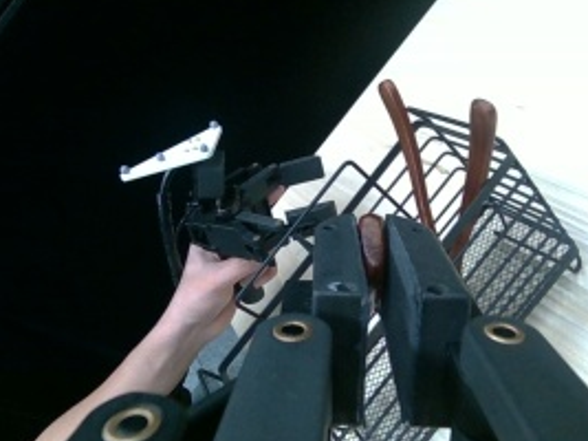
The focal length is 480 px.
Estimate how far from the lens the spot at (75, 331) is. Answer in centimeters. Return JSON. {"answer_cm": 126.3}
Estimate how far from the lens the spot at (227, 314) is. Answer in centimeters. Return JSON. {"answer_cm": 43.9}
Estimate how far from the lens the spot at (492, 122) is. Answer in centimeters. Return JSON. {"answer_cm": 20.8}
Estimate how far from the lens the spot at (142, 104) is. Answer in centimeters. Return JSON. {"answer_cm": 103.2}
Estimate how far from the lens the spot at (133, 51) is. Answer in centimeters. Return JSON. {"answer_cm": 97.4}
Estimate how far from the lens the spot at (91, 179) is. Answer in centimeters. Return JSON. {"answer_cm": 107.0}
